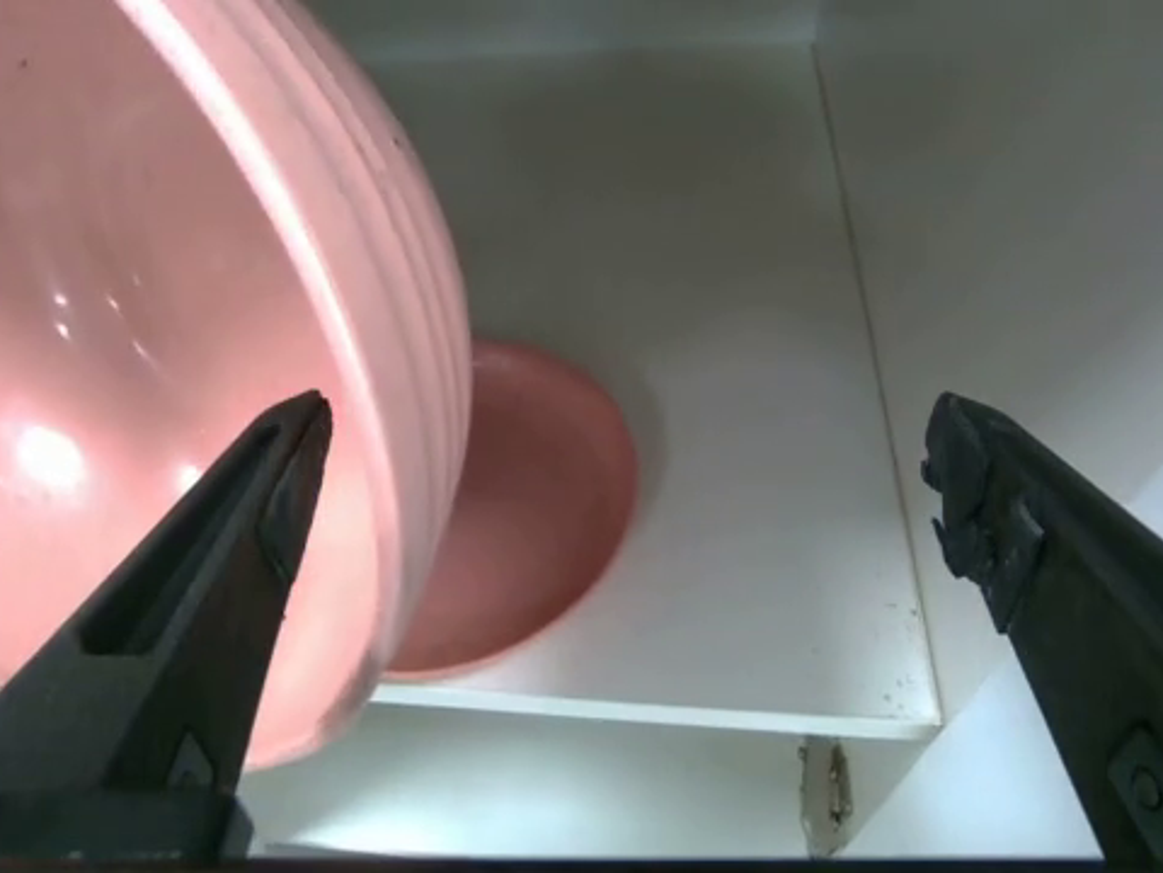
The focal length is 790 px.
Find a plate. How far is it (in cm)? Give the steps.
Position in the image: (536, 486)
Opposite edges: (493, 659), (571, 364)
Apparent span = √((571 - 493)² + (659 - 364)²) = 305 px
Actual span ≈ 12.2 cm
Depth = focal length × actual span / apparent span = 790 × 12.2 / 305 = 31.6 cm
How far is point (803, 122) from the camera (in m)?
0.446
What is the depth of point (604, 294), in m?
0.384
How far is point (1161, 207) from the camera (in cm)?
15.4
